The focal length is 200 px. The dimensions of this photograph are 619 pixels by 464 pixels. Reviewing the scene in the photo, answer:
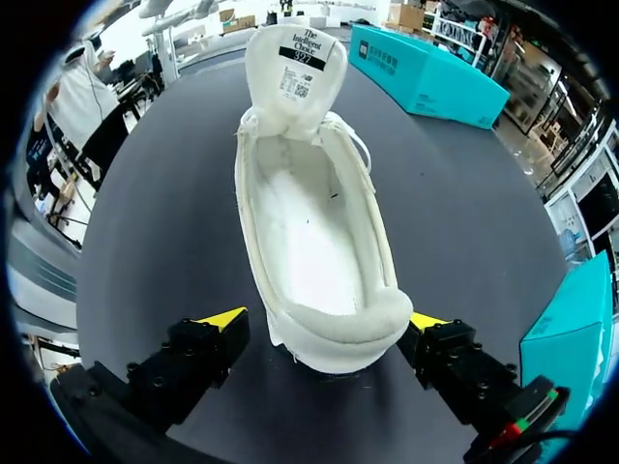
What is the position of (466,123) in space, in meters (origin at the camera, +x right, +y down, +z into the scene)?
(0.345, -0.276, 0.338)

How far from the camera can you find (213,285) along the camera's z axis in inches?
6.64

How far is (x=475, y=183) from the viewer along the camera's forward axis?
24.9cm

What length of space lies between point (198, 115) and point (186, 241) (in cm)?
29.2

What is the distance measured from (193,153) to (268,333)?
0.27 meters

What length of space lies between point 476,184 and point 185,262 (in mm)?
410

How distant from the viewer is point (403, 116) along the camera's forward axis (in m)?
0.31

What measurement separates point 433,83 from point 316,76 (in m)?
0.30

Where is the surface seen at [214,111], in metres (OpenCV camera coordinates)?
(-0.213, -0.248, 0.299)

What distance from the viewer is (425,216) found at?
214mm

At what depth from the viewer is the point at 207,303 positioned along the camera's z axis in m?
0.16

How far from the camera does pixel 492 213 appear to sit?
22.7cm

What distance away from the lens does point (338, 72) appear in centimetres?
9.1

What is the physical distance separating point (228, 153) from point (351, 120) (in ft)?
0.64

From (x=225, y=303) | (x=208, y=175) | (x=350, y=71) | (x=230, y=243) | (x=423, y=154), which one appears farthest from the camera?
(x=350, y=71)

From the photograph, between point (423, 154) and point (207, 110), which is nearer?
point (423, 154)

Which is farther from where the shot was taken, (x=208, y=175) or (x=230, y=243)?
(x=208, y=175)

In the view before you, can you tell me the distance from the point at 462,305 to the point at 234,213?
26.4cm

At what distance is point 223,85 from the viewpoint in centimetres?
36.5

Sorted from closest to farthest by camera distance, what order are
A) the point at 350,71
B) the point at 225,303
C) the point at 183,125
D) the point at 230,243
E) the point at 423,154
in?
the point at 225,303 < the point at 230,243 < the point at 423,154 < the point at 183,125 < the point at 350,71

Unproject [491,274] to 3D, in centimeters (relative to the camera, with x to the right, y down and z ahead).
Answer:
(21.1, 4.5, 18.6)

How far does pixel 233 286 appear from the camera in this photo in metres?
0.17
